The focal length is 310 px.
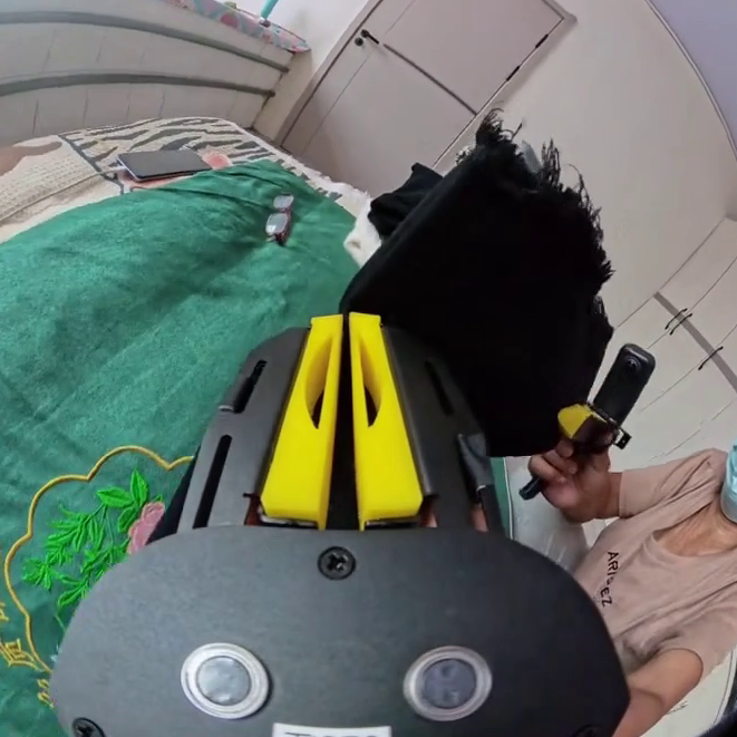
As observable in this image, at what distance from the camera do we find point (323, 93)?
5.098 feet

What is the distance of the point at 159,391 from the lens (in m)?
0.24

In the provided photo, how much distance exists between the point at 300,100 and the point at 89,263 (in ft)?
7.15

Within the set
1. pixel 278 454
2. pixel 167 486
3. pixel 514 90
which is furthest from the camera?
pixel 514 90

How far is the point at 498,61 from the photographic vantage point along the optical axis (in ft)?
4.38

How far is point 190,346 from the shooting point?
284mm

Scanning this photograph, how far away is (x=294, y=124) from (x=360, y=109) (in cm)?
47.7

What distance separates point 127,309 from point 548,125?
2.48 metres

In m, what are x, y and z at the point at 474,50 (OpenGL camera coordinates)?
(0.762, 2.032, -1.304)

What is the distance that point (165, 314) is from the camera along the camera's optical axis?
0.28 m

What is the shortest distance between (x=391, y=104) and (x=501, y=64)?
84.1 centimetres

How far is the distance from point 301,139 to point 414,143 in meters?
0.80

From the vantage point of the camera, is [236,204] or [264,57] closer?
[236,204]

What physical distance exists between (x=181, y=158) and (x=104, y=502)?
0.56m

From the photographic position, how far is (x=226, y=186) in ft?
1.45

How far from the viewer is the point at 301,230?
55.0cm

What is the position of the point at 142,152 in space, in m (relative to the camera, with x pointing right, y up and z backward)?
(-0.389, 0.359, -0.362)

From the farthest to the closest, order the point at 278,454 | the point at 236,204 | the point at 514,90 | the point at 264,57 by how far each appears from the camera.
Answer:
the point at 514,90 > the point at 264,57 > the point at 236,204 > the point at 278,454

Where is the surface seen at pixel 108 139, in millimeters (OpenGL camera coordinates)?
(-451, 379, -324)

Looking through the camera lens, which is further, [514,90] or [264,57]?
[514,90]

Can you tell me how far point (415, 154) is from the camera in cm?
182.8

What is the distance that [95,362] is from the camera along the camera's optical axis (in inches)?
8.23

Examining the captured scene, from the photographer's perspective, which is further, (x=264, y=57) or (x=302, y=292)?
(x=264, y=57)
